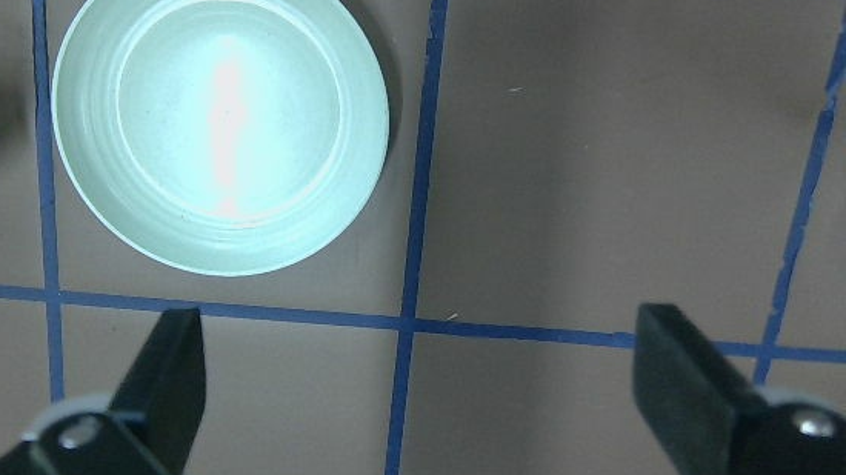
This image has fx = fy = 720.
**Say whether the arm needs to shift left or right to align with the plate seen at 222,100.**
Left

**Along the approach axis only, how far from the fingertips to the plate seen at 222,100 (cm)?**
27.6 centimetres

